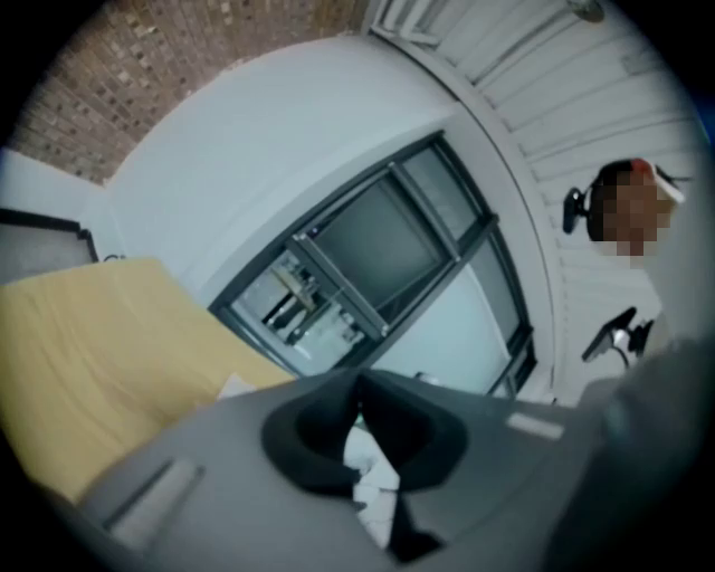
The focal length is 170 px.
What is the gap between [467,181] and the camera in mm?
1241

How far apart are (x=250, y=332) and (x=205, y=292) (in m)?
0.46

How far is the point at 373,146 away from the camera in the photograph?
0.69m

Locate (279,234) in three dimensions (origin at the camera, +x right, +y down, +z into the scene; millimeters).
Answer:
(-431, -279, 845)

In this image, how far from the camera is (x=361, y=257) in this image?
127.1 centimetres

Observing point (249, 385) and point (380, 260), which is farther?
point (380, 260)

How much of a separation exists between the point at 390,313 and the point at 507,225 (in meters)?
1.38

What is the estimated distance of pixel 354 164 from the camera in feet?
2.46

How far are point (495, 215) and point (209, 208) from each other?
2.04 metres

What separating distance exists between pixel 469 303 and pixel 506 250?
29.28 inches

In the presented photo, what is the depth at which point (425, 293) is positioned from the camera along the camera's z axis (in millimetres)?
1130

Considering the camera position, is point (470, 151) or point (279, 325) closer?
point (470, 151)

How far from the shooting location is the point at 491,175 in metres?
1.04

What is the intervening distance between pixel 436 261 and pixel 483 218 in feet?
2.47

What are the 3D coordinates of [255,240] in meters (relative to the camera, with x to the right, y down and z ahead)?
(-0.466, -0.200, 0.673)

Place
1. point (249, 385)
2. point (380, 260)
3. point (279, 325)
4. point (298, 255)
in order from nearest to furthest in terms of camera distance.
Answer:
1. point (249, 385)
2. point (298, 255)
3. point (380, 260)
4. point (279, 325)

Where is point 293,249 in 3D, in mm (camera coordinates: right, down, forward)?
(-374, -202, 907)

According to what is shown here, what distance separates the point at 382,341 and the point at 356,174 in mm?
1060

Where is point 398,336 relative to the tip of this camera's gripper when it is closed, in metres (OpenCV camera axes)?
(0.248, 0.287, 0.956)

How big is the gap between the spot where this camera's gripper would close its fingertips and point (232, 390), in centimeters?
37.0

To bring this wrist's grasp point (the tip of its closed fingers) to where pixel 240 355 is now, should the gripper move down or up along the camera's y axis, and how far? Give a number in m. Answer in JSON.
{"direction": "down", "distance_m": 0.138}

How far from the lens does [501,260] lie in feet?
4.83

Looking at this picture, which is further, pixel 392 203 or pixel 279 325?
pixel 279 325

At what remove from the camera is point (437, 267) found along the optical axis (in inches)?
48.36

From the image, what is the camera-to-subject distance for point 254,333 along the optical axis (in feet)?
3.30

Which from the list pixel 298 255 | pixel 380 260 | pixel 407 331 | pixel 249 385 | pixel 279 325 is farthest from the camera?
pixel 279 325

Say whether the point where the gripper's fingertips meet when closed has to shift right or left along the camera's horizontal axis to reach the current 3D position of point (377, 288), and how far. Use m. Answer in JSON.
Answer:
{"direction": "right", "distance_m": 0.134}
